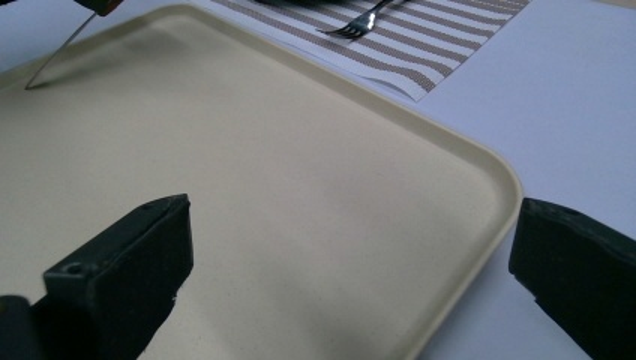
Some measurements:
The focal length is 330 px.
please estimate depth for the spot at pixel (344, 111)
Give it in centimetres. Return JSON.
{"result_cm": 22.5}
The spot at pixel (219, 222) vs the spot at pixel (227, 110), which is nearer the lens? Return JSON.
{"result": "spot at pixel (219, 222)"}
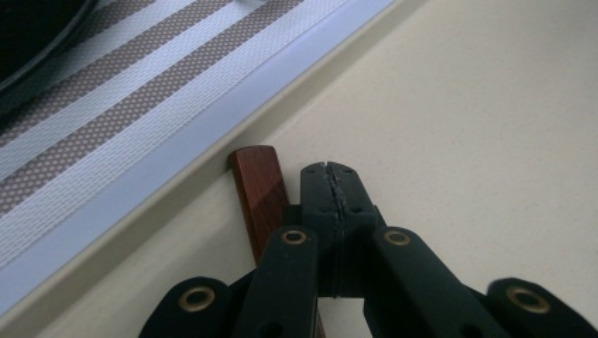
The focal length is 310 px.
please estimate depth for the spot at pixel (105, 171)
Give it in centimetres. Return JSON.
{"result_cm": 11.2}
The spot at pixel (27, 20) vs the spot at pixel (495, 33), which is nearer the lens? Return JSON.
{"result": "spot at pixel (27, 20)"}
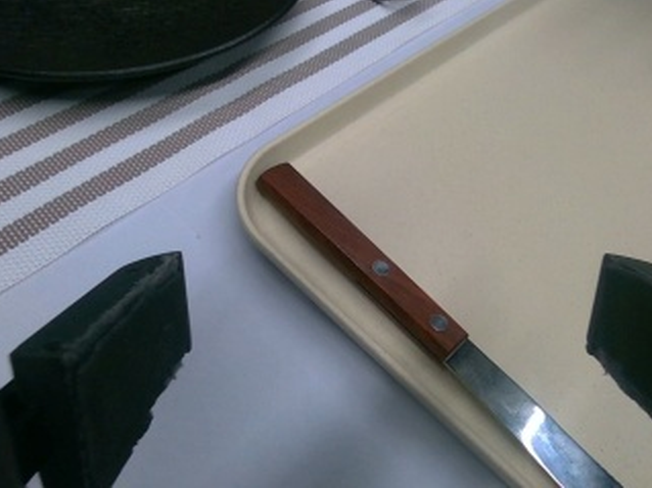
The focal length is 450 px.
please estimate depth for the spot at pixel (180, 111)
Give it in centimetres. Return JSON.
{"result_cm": 21.3}
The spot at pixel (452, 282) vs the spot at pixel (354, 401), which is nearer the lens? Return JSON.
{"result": "spot at pixel (354, 401)"}
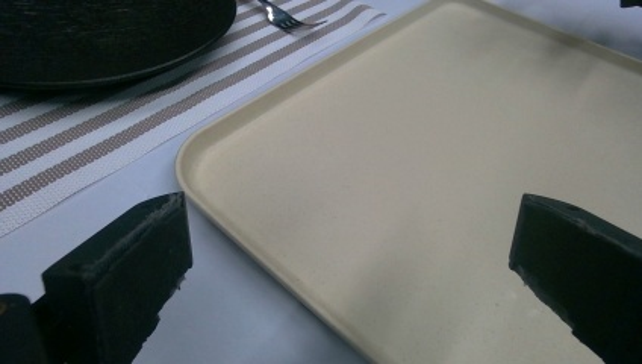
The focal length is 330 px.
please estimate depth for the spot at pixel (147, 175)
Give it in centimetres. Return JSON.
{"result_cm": 18.3}
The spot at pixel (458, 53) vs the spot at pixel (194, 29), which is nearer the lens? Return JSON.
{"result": "spot at pixel (194, 29)"}
